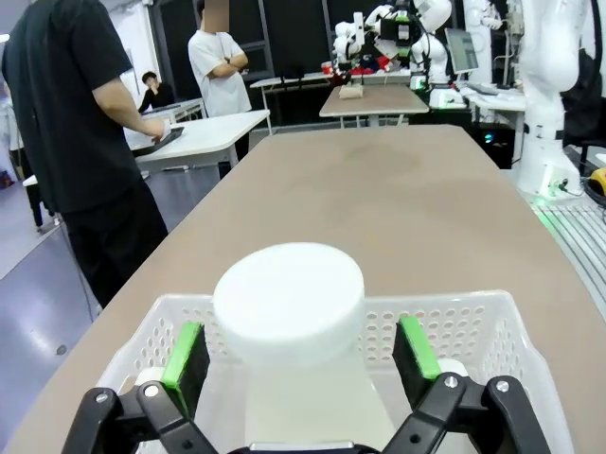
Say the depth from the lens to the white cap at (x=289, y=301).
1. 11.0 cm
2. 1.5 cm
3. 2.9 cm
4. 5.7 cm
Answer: 1
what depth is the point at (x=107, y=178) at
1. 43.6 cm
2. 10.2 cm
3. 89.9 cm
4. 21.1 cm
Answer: 3
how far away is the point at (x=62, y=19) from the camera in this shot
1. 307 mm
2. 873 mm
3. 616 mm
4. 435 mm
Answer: 3
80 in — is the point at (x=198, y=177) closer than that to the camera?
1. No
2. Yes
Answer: 1
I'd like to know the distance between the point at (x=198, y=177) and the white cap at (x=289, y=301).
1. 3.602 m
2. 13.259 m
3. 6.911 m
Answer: 1
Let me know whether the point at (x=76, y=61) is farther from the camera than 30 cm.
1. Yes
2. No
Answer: 1
